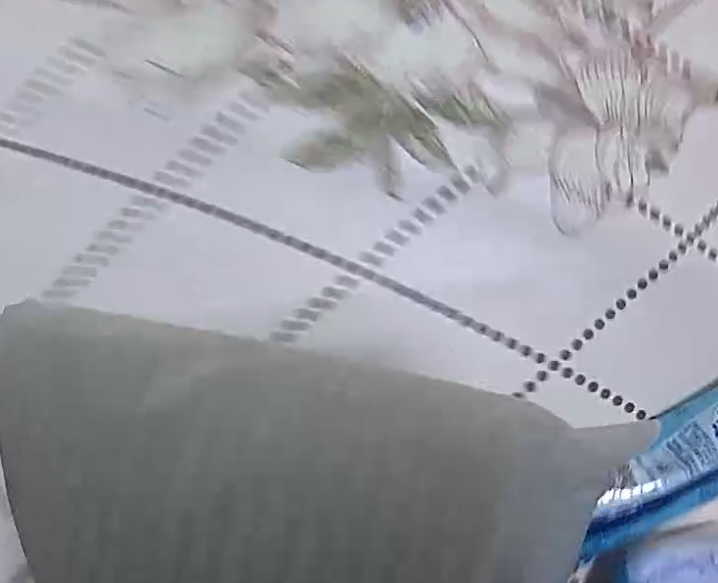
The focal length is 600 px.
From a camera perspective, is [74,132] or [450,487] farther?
[74,132]

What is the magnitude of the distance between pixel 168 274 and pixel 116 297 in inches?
0.63

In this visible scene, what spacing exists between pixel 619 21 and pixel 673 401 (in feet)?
0.363

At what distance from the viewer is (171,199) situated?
0.154m

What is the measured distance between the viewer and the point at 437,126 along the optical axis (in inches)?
6.11

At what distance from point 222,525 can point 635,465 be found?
11.7 centimetres

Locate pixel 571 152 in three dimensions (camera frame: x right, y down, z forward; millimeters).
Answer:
(58, -40, 155)

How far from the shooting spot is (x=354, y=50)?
0.156m

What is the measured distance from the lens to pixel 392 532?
0.078 m

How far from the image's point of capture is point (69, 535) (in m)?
0.081

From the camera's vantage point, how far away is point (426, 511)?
80 millimetres

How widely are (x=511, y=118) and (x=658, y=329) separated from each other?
68 millimetres

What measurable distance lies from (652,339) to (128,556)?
14.1cm

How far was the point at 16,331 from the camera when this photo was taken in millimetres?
99

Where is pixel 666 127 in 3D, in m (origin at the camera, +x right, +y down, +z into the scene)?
(0.090, -0.052, 0.156)

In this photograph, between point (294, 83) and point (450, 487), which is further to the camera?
point (294, 83)

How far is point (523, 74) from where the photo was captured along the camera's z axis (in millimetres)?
156

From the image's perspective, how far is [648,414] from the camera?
0.499ft

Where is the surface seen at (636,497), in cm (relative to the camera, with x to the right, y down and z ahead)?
(7.7, 5.0, 14.3)

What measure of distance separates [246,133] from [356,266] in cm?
4.6

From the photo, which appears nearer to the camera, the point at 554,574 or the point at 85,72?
the point at 554,574
